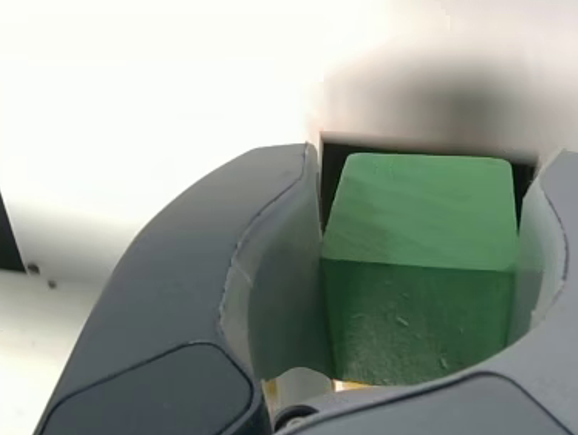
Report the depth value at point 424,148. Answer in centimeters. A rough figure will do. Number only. 27
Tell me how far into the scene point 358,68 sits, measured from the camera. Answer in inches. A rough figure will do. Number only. 10
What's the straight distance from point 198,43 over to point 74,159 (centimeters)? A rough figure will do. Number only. 9
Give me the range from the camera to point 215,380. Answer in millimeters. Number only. 73
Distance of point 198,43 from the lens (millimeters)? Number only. 257
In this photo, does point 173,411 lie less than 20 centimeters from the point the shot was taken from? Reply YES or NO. YES
